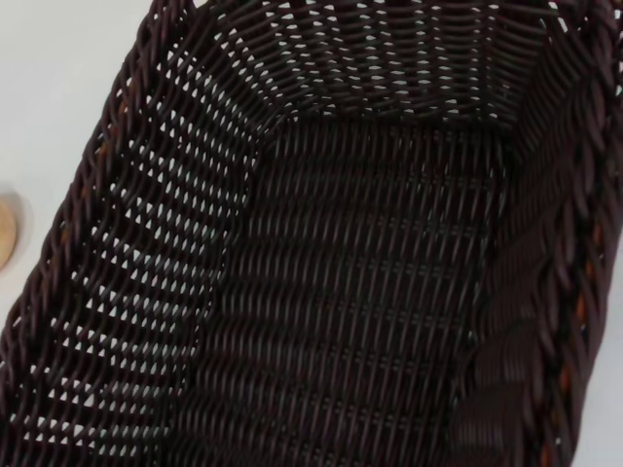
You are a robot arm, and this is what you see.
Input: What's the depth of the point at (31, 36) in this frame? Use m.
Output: The depth is 0.505 m.
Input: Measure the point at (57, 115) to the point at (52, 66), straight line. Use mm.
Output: Somewhere around 49 mm.
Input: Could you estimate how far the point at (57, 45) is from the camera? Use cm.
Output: Maybe 49.1 cm.
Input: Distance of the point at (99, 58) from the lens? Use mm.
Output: Close to 470 mm.
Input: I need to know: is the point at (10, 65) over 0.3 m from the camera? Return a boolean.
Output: True
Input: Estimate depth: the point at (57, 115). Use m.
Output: 0.468 m.
